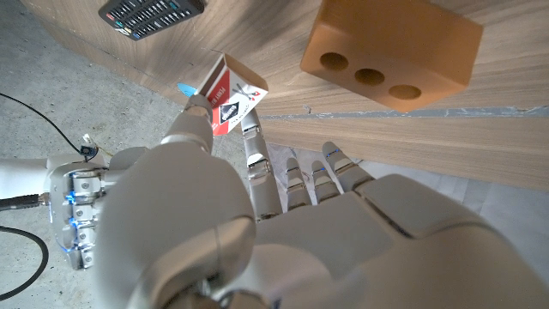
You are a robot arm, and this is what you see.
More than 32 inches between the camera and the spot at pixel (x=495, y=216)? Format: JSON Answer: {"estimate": false}
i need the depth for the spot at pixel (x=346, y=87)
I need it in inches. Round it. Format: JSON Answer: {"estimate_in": 6}
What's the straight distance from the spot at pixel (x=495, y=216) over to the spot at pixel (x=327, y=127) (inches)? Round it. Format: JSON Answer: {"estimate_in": 12}
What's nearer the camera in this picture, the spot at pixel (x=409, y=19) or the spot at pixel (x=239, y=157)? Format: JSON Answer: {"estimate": "spot at pixel (x=409, y=19)"}
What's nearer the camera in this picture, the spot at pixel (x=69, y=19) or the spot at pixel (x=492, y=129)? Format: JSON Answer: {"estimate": "spot at pixel (x=492, y=129)"}
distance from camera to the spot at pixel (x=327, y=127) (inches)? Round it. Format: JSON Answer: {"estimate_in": 15}
